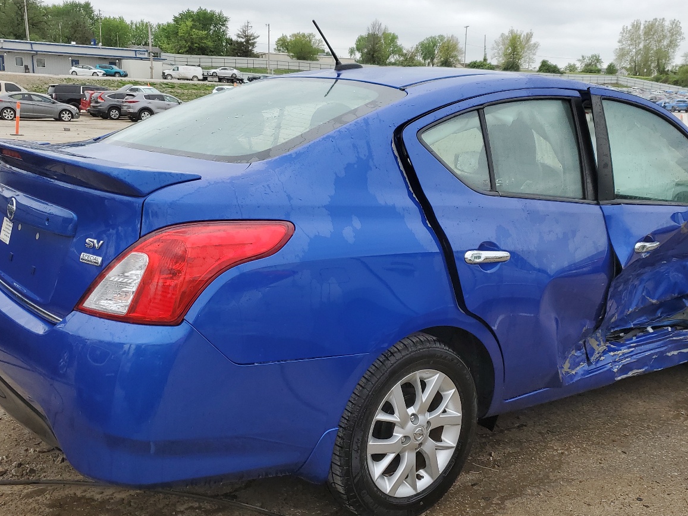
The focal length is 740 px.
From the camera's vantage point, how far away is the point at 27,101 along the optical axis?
32.2 metres

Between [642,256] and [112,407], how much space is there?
8.08ft

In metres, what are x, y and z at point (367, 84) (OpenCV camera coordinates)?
(0.10, -0.71, 3.06)

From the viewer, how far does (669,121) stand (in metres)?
3.84

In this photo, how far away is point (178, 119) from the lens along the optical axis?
10.6 feet

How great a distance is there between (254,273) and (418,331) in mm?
684

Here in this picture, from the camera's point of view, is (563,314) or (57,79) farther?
(57,79)

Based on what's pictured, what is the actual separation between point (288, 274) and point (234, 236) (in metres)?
0.19

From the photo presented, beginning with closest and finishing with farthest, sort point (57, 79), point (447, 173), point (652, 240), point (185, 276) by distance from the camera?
point (185, 276)
point (447, 173)
point (652, 240)
point (57, 79)

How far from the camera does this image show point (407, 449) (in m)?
2.65

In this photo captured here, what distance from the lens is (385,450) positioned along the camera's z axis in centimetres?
260

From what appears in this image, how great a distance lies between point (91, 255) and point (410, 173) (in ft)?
3.58

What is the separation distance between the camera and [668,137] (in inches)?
150

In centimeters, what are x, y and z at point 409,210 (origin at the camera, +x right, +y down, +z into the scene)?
(23, -17, 259)

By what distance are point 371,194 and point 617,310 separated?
1.56 meters

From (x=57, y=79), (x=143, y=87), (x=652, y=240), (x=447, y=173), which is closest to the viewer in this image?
(x=447, y=173)

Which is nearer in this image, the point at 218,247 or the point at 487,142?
the point at 218,247

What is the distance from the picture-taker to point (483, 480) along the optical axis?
311 cm

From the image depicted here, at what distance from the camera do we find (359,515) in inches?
103

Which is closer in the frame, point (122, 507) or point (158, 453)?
point (158, 453)

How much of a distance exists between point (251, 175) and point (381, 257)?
0.49m

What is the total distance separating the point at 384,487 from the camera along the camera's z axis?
8.64 ft

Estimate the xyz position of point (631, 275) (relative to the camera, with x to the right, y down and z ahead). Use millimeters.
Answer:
(1349, 82, 3405)
